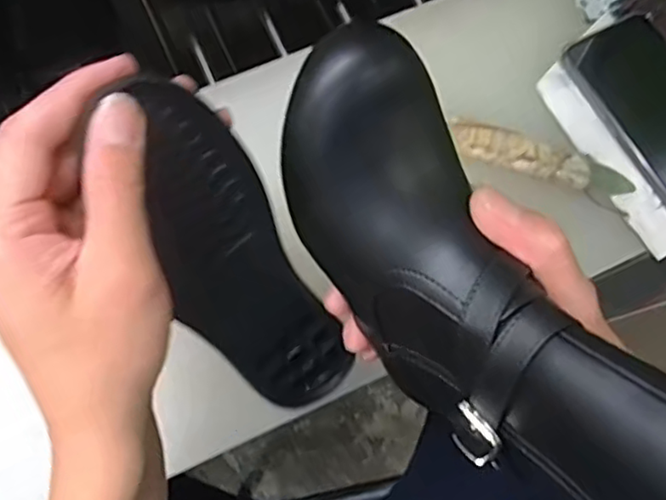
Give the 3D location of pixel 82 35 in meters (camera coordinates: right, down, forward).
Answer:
(-0.203, -0.175, 0.516)

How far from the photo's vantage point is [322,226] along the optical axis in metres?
0.275

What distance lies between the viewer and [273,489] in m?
1.118

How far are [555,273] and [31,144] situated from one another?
210 millimetres

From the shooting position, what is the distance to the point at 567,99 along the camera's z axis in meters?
0.463

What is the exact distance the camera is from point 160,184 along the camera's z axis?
28.5cm

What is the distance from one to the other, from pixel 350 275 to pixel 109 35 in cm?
36.4

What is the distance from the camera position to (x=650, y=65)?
0.495m

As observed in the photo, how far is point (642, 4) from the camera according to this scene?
0.470 metres

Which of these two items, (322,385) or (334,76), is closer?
(334,76)

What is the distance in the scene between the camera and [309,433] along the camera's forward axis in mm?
1143

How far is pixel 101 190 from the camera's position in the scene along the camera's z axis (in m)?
0.242

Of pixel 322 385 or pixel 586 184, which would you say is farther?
pixel 586 184

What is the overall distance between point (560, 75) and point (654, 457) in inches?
13.34

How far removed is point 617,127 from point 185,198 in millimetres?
316

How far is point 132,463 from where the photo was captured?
0.258 m

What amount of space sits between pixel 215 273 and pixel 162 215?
4.2 cm

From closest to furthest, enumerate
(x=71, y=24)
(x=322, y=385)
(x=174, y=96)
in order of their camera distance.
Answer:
1. (x=174, y=96)
2. (x=322, y=385)
3. (x=71, y=24)

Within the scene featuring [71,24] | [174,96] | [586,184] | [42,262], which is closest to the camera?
[42,262]

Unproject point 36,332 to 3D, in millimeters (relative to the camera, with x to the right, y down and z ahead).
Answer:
(-111, 31, 237)

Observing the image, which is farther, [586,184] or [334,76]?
[586,184]

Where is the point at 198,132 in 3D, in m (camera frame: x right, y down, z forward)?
(-0.060, -0.052, 0.283)

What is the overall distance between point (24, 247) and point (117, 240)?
0.033 metres
